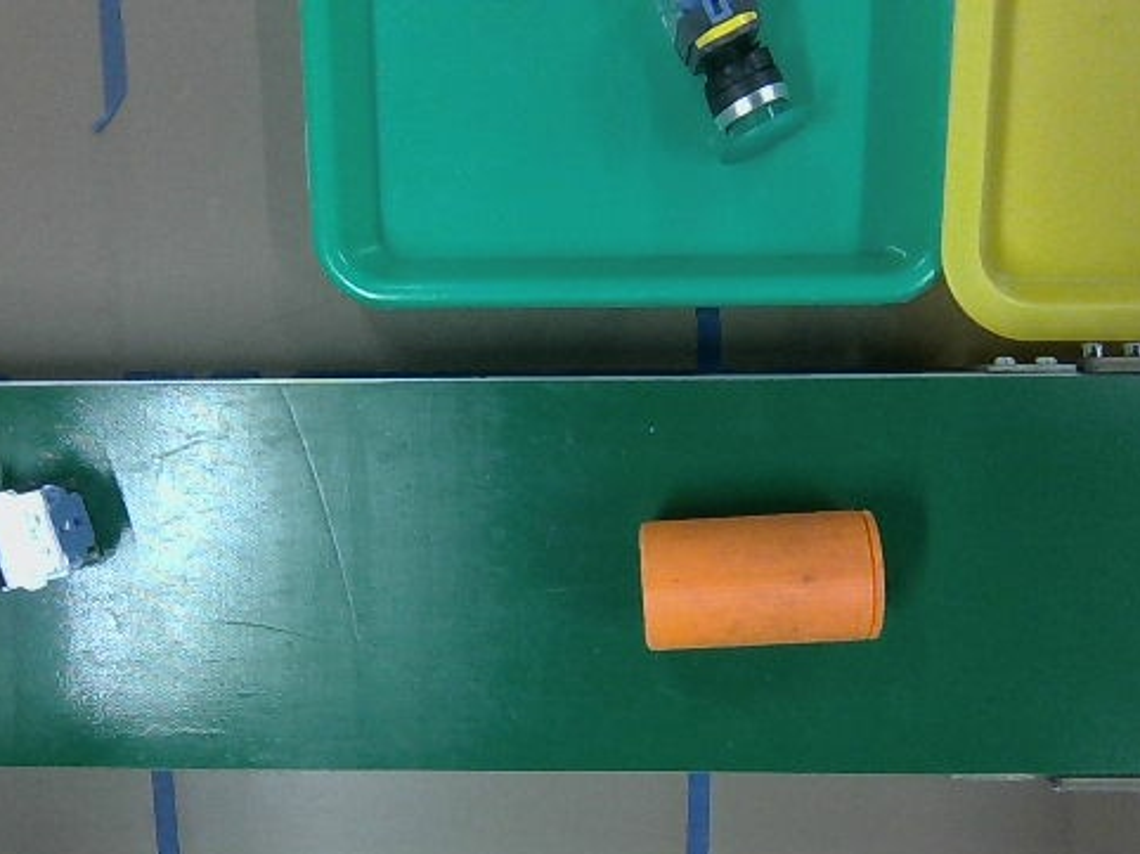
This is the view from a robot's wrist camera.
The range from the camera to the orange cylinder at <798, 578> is 0.376 m.
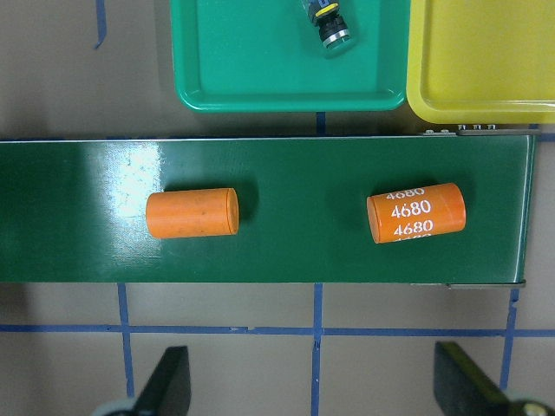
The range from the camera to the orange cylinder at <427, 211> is 0.376 m.
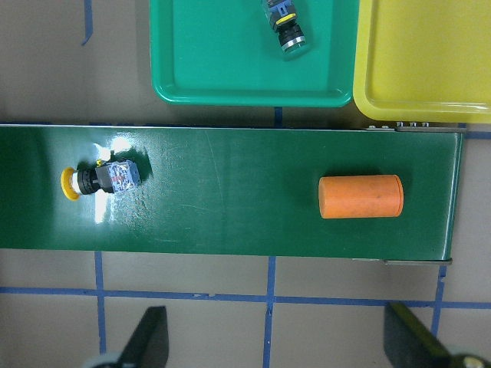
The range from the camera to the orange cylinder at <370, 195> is 0.382 m.
